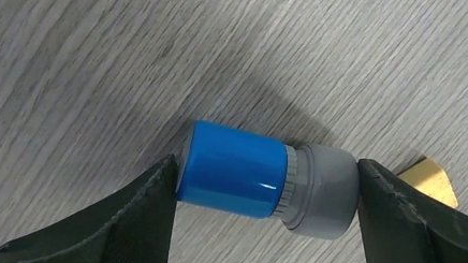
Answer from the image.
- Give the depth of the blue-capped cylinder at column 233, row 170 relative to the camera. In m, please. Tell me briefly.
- The blue-capped cylinder at column 233, row 170 has a depth from the camera of 0.127 metres.
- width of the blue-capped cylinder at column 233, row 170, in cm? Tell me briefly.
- To fit around the blue-capped cylinder at column 233, row 170, the fingers should spread 3.2 centimetres.
